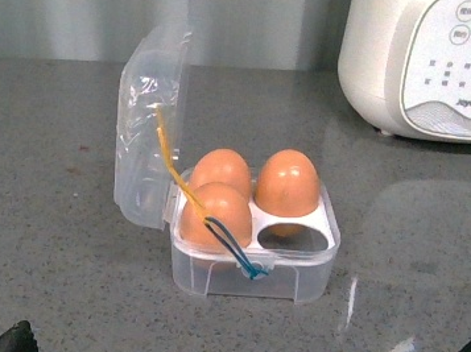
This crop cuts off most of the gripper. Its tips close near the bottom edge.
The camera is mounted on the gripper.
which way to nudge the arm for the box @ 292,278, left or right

Right.

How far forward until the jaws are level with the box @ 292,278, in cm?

About 16.8 centimetres.

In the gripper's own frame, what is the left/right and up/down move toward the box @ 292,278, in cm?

Right 4.1 centimetres, down 10.4 centimetres.

